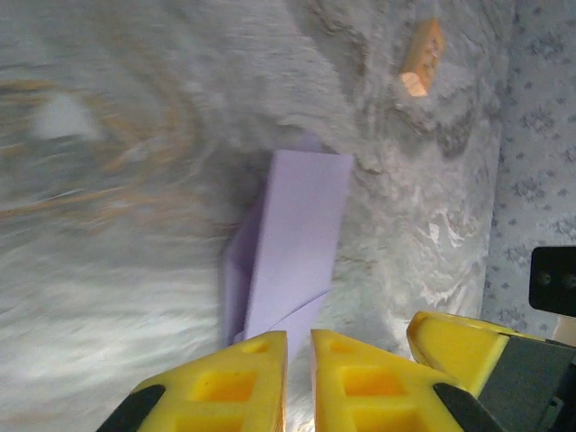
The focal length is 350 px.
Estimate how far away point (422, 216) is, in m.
0.37
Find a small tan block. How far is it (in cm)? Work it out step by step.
Location: (427, 47)
Edges: (410, 94), (437, 20)
Apparent span = sqrt((437 - 410)^2 + (94 - 20)^2) = 79 px
Real span: about 6.8 cm
Distance = focal length * real span / apparent span = 350 * 6.8 / 79 = 30.1 cm
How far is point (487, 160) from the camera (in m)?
0.51
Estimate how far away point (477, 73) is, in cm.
43.3
